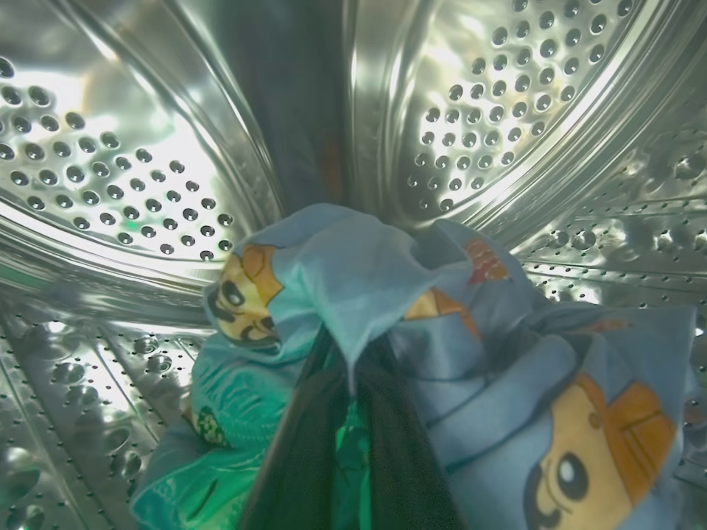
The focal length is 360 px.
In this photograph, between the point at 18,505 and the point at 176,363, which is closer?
the point at 18,505

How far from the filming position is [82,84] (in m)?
0.184

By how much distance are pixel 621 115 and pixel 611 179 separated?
39mm

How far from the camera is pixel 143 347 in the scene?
0.744 feet

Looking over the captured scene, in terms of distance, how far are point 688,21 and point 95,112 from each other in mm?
322

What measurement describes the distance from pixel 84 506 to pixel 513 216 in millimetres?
290

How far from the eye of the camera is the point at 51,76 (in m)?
0.178

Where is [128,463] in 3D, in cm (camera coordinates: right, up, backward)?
(-10.9, -9.6, -17.5)

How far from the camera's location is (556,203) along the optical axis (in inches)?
9.54

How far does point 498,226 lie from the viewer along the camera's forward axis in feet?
0.854

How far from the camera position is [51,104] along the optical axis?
186mm

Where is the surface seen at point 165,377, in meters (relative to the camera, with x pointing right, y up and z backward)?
(-0.112, -0.067, -0.216)

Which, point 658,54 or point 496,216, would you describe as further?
point 496,216

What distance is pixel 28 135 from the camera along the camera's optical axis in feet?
0.632

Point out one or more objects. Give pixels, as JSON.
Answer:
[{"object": "clothes", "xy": [361, 271]}]

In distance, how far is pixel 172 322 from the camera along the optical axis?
247mm

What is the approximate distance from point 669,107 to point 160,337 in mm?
340

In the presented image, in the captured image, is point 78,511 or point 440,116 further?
point 440,116
